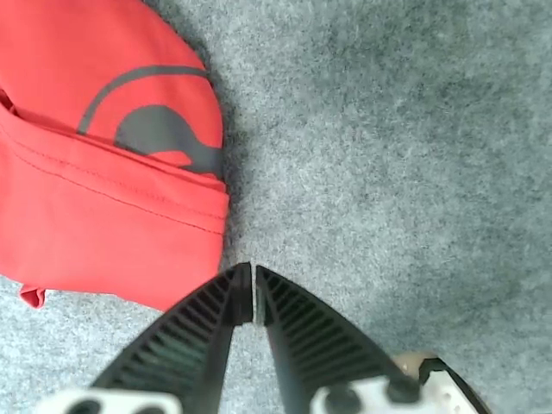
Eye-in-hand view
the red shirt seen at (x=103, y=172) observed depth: 171 mm
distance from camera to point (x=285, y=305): 107 mm
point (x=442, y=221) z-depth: 222 mm
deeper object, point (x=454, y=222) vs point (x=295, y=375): point (x=454, y=222)
